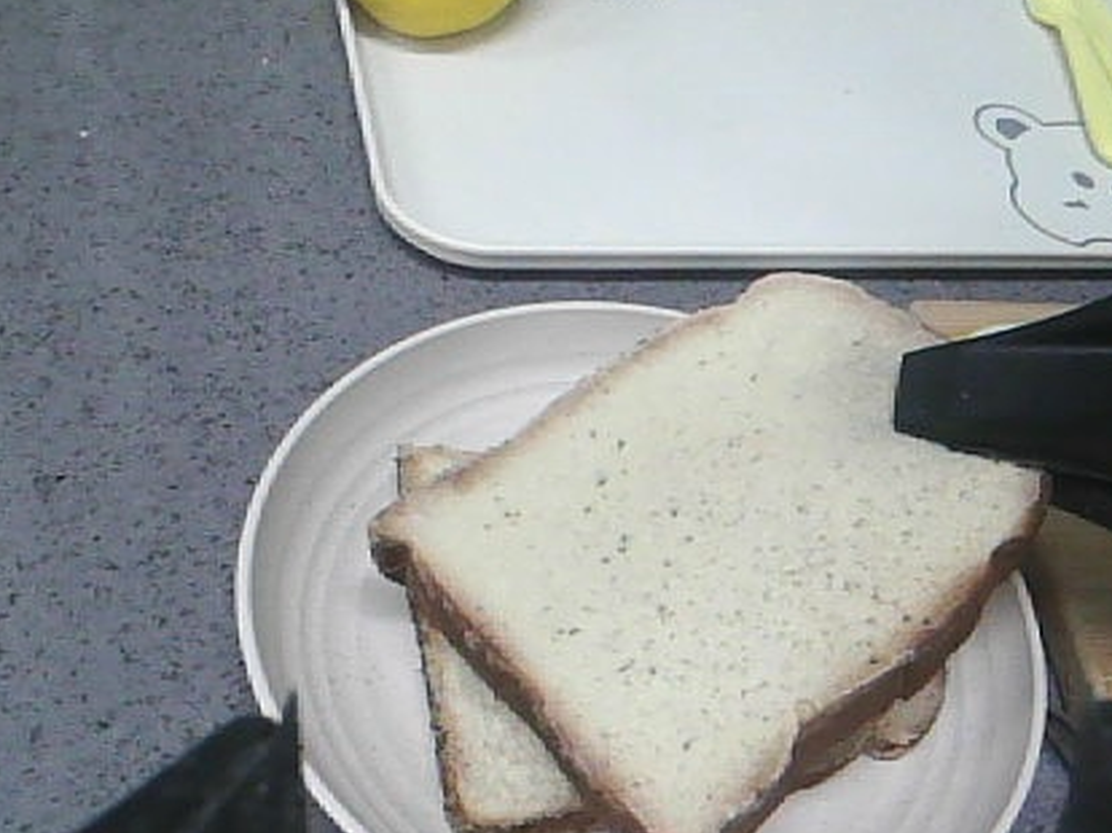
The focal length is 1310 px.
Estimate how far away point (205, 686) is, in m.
0.306
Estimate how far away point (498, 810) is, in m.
0.284
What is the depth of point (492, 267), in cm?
42.1
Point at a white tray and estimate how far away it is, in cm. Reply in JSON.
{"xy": [785, 116], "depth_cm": 53.5}
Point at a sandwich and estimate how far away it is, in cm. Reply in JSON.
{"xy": [492, 764], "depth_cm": 29.0}
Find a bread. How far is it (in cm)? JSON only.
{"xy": [721, 562], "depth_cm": 30.0}
